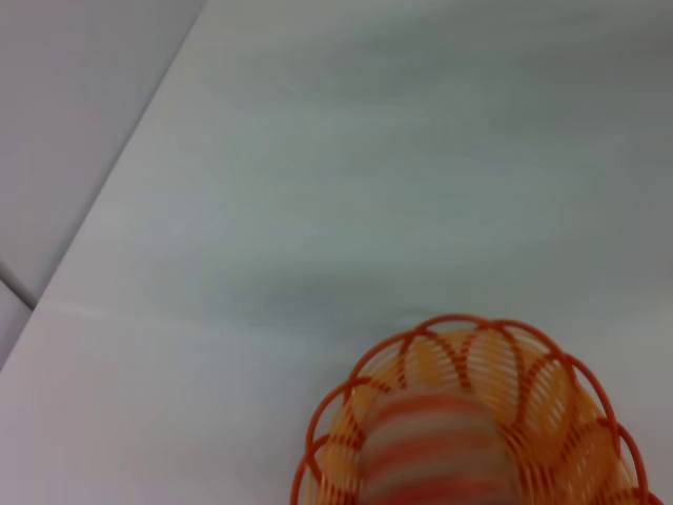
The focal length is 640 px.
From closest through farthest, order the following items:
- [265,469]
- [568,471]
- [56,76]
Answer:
[568,471]
[265,469]
[56,76]

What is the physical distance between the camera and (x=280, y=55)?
0.522 metres

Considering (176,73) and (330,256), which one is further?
(176,73)

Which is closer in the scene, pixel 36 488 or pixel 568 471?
pixel 568 471

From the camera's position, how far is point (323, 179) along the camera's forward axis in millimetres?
426

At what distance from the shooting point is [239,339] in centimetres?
36.1

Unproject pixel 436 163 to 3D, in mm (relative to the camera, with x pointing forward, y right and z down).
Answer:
(414, 69, -59)

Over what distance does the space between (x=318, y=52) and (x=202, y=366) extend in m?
0.282

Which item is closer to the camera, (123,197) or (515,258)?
(515,258)

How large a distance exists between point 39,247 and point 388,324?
0.733ft

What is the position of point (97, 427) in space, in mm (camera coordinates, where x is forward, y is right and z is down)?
(345, -124, 92)

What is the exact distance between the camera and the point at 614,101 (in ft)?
1.366

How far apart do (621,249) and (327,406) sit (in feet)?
0.586

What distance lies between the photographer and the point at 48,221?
40.8 centimetres

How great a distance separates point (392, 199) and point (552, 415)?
17.2 cm

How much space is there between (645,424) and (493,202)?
5.89 inches

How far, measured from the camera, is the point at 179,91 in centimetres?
51.8

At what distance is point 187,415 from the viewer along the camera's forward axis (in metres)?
0.339

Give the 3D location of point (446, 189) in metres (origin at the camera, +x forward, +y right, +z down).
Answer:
(0.399, 0.073, -0.041)

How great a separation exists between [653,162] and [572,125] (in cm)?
5.5

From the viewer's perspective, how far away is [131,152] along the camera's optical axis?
0.482 meters

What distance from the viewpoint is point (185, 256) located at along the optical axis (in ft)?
1.338

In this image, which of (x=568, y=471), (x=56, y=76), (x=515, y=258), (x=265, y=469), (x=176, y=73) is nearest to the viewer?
(x=568, y=471)
